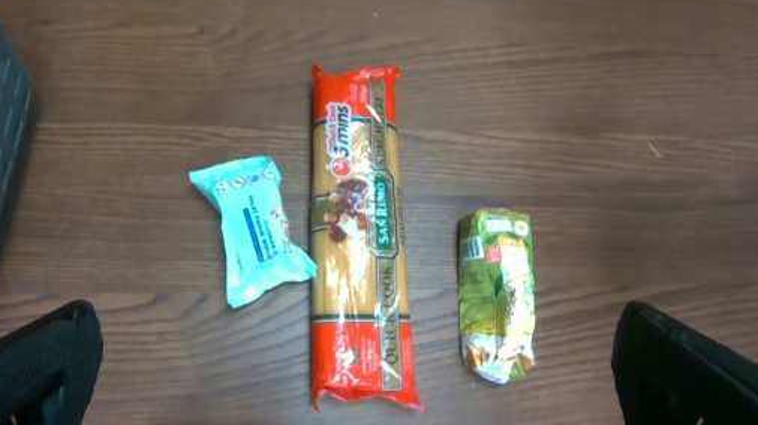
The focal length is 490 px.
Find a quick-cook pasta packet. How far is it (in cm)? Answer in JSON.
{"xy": [363, 344], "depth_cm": 38.6}
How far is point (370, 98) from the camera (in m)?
0.47
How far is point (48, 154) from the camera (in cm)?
45.0
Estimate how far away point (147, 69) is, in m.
0.50
